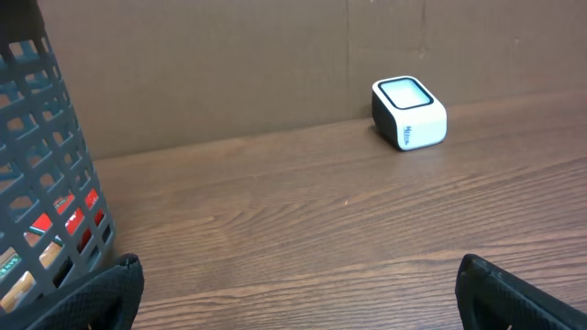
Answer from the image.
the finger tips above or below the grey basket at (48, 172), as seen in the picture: below
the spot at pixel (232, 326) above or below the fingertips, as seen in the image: below
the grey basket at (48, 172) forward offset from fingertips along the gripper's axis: 14 centimeters
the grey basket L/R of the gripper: left
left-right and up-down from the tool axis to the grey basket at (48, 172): left by 19 centimeters, down by 4 centimeters
